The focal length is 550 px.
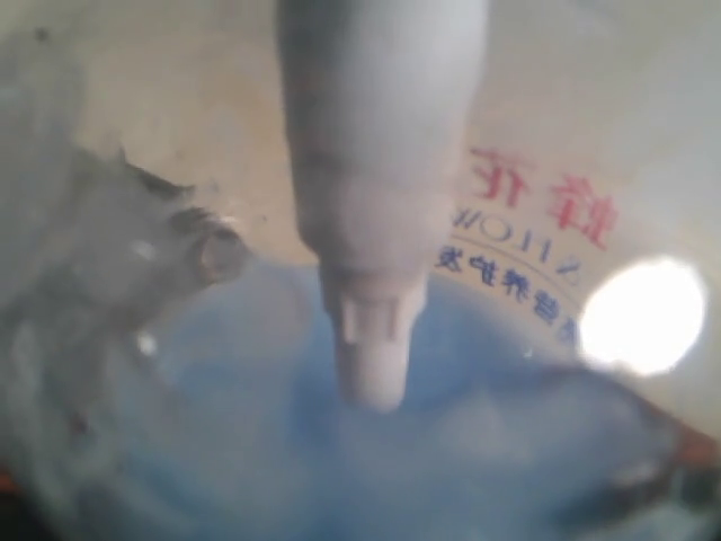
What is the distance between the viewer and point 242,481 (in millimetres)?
186
